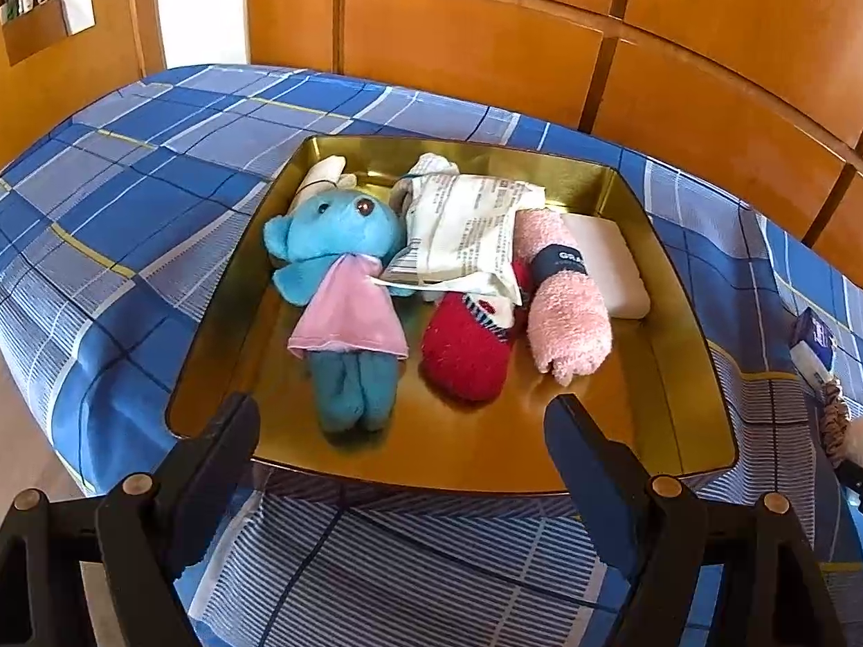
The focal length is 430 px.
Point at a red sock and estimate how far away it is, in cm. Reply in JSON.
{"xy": [467, 351], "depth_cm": 22.3}
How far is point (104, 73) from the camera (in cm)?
120.4
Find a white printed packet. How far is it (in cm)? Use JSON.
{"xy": [467, 233], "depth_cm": 22.6}
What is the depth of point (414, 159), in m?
0.345
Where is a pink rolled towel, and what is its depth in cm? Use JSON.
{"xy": [567, 309], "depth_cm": 22.0}
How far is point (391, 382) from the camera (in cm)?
20.9
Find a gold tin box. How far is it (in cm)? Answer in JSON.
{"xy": [668, 281], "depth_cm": 23.8}
